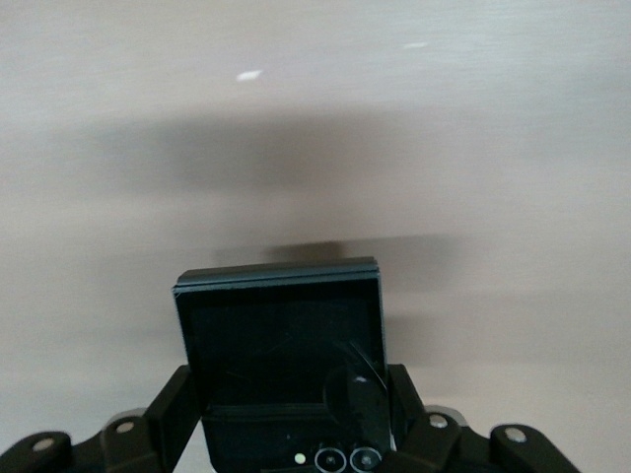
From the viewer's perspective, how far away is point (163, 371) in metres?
0.201

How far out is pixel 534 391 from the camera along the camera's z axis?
0.181 meters

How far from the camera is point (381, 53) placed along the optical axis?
14.0 centimetres

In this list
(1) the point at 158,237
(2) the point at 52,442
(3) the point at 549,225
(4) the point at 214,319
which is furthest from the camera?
(1) the point at 158,237

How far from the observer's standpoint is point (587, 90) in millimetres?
137

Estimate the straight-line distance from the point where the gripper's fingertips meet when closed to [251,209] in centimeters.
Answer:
7.4

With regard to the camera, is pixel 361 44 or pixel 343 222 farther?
pixel 343 222

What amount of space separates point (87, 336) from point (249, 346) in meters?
0.116

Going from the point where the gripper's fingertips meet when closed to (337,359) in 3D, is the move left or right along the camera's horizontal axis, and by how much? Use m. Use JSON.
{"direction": "right", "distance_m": 0.018}

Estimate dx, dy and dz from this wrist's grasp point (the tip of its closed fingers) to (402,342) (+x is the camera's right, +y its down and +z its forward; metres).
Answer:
(0.051, -0.010, 0.017)

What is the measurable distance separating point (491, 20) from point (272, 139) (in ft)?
0.296

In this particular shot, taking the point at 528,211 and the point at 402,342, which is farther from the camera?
the point at 402,342

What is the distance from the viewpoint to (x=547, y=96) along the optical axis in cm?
13.9

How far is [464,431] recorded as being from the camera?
0.364 ft

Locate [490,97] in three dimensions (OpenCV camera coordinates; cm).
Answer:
(6.4, -5.3, 14.1)

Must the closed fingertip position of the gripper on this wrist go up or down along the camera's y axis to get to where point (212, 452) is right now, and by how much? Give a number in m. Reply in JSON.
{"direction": "down", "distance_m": 0.024}

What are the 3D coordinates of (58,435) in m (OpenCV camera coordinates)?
(-0.072, 0.055, 0.105)

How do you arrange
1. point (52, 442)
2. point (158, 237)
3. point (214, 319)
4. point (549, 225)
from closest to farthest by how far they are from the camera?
point (52, 442) < point (214, 319) < point (549, 225) < point (158, 237)

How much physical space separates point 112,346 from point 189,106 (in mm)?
132

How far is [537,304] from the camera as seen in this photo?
16.7 centimetres

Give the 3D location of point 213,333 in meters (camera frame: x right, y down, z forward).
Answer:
(-0.037, 0.034, 0.136)

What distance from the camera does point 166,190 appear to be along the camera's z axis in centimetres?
16.7

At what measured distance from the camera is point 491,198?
0.505 feet

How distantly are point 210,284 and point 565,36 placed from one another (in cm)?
15.1

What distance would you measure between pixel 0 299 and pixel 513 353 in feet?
0.846

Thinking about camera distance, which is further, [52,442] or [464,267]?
[464,267]

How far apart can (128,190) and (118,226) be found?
0.019 m
